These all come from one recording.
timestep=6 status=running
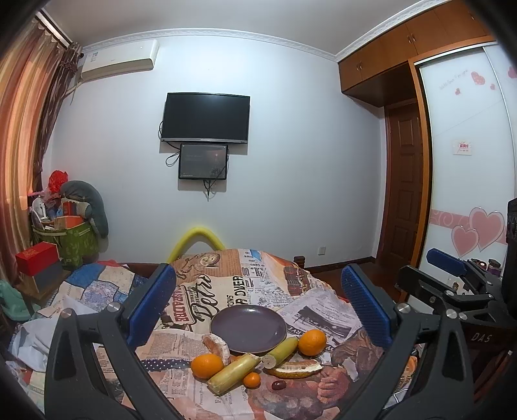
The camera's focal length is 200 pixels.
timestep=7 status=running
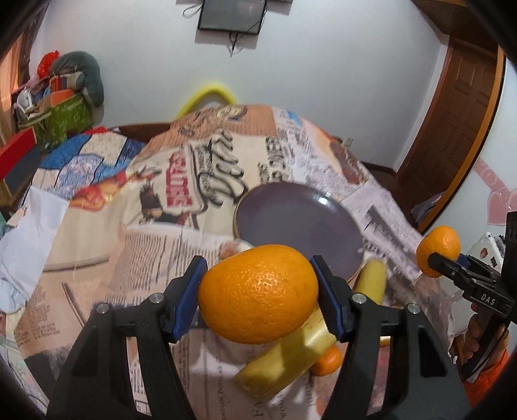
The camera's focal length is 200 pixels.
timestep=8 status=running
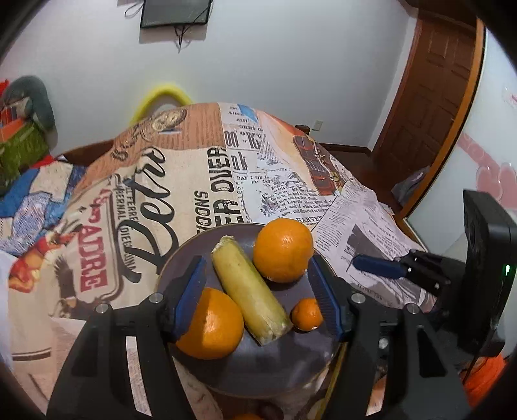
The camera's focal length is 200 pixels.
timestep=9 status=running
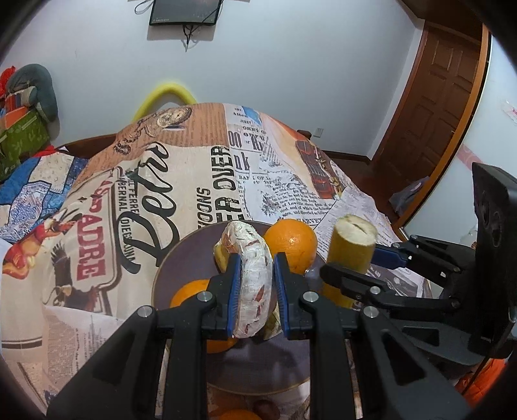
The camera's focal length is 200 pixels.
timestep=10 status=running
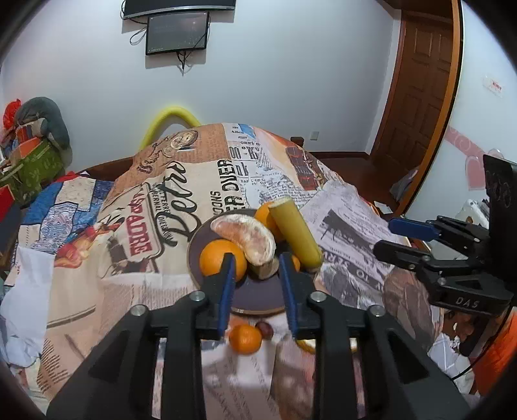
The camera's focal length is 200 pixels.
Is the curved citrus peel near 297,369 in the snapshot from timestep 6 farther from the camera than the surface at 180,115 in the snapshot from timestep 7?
no
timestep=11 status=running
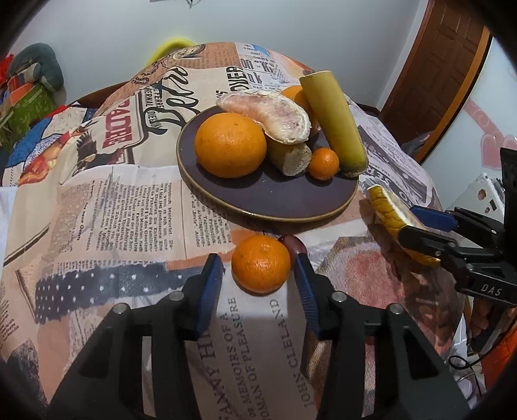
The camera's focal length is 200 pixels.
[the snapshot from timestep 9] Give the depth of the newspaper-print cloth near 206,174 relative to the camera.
34.3 cm
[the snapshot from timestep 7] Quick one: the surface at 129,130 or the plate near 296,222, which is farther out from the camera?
the surface at 129,130
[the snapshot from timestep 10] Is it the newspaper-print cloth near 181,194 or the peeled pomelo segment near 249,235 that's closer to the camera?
the peeled pomelo segment
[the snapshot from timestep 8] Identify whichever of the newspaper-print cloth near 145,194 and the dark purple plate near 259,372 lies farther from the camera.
the newspaper-print cloth
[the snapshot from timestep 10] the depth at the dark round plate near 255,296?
25.0 cm
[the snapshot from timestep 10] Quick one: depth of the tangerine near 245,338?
18.2 cm
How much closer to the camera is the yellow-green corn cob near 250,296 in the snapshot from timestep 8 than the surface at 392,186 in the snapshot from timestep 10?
144.8 cm
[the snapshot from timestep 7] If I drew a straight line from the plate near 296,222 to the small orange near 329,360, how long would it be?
20.0 cm
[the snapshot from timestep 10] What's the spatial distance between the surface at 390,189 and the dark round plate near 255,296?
191.9 cm
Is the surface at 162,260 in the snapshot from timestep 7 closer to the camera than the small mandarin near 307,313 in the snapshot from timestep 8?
no
